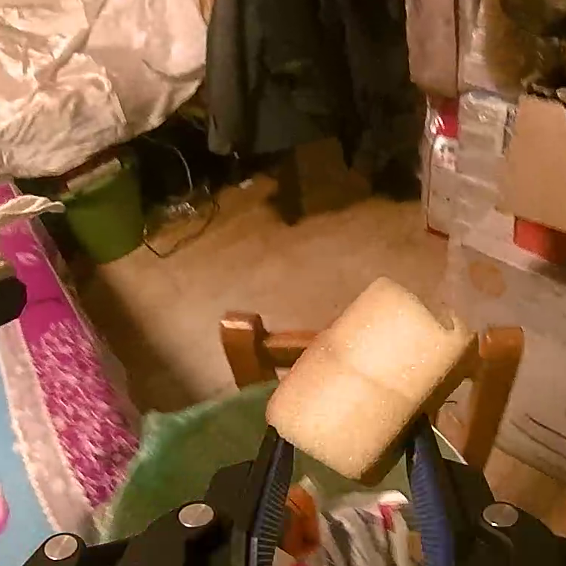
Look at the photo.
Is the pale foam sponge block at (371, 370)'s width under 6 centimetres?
yes
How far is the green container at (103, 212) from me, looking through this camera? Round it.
Seen from the camera, the green container at (103, 212) lies at a depth of 128 centimetres.
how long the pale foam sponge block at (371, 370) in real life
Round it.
The maximum extent of the pale foam sponge block at (371, 370) is roughly 4 centimetres.
